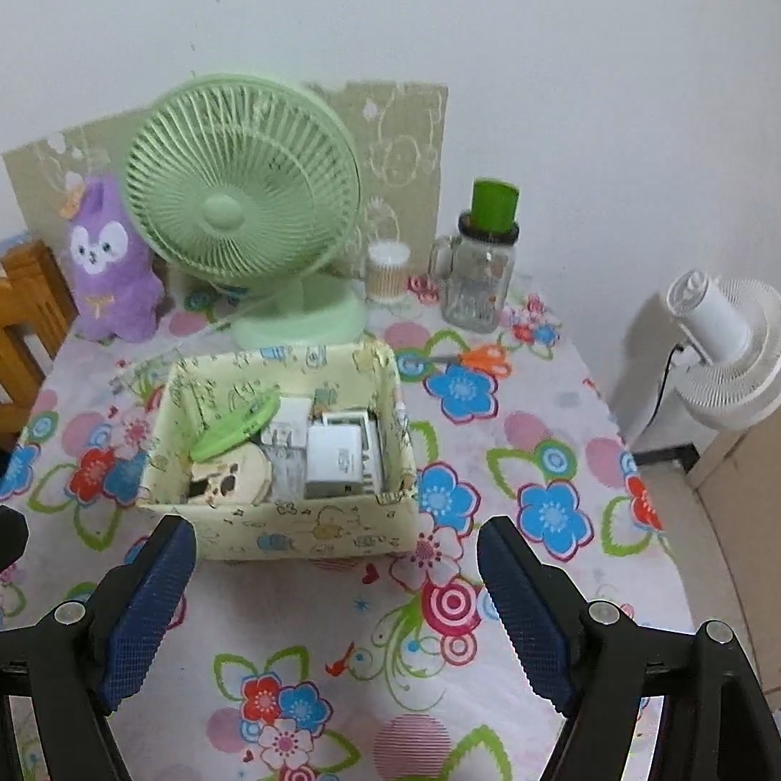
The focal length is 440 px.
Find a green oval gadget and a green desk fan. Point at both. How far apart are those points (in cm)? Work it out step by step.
Green oval gadget: pixel (240, 424), depth ≈ 35.1 cm
Green desk fan: pixel (240, 178), depth ≈ 30.2 cm
Offset across the image ≈ 19.0 cm
Depth offset = 35.1 - 30.2 = 4.9 cm
Distance = √(offset across the image² + depth offset²) = √(19.0² + 4.9²) = 19.6 cm
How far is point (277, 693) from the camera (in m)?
0.28
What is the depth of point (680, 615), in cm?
27.8
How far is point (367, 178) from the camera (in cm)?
51.5
